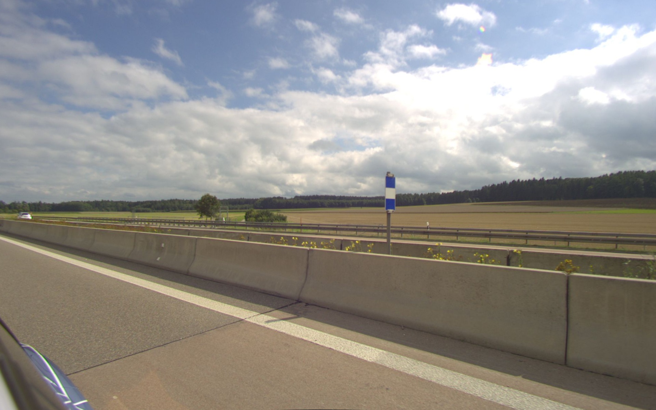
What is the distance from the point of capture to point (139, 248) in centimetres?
971

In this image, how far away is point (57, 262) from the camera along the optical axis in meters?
9.93

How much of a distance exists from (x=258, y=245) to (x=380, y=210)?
15.1 feet

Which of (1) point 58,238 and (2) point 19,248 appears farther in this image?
(1) point 58,238

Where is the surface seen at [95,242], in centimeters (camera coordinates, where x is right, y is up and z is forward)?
(-811, -133, 1216)

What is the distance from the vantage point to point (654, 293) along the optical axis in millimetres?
2964

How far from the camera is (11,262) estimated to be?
9.99 m

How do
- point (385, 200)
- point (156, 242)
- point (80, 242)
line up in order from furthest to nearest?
point (80, 242)
point (156, 242)
point (385, 200)

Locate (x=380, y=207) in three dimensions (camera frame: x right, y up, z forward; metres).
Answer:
(0.92, -0.06, 5.47)

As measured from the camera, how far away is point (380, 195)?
548cm

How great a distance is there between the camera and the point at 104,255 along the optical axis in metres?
11.1

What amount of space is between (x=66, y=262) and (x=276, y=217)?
61886 millimetres

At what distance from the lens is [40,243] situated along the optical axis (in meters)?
16.4

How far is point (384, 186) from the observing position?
5437 mm

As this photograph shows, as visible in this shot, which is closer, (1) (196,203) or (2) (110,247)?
(2) (110,247)

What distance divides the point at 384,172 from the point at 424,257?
7.00ft

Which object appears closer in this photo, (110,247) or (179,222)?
(110,247)

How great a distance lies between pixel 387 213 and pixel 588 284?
2759 millimetres

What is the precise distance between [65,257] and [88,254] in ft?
2.21

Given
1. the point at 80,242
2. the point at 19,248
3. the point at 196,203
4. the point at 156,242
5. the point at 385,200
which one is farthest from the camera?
the point at 196,203

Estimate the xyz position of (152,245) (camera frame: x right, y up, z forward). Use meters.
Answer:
(-4.56, -1.09, 9.11)

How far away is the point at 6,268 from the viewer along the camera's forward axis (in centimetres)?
911

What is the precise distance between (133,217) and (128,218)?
7.37 ft
